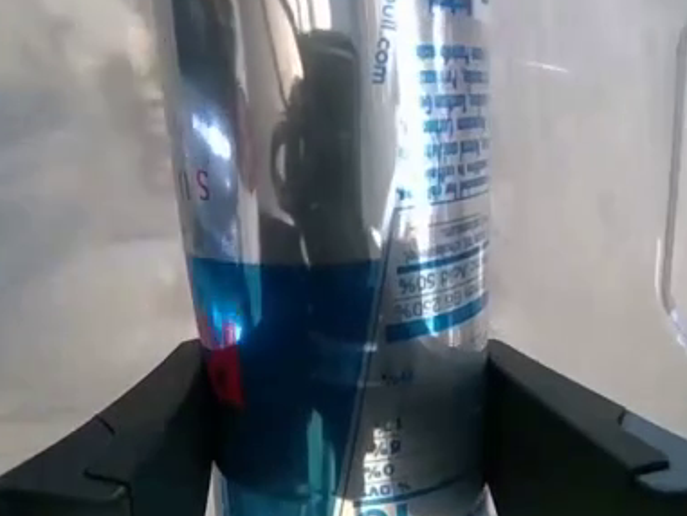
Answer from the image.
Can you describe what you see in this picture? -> A shiny silver and blue drink can with a touch of red is held upside down between two black gripper fingers, in front of a pale, blurry background.
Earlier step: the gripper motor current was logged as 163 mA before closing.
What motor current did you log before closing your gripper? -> 163 mA
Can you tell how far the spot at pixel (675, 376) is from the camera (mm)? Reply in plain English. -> In camera coordinates, the spot at pixel (675, 376) has a depth of 222mm.
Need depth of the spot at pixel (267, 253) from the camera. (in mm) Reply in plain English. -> The estimated depth of the spot at pixel (267, 253) from the camera is 77mm.
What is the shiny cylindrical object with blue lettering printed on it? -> It is a metal drink can.
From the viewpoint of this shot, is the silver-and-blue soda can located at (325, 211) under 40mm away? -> No.
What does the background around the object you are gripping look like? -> A pale, greyish, blurry surface
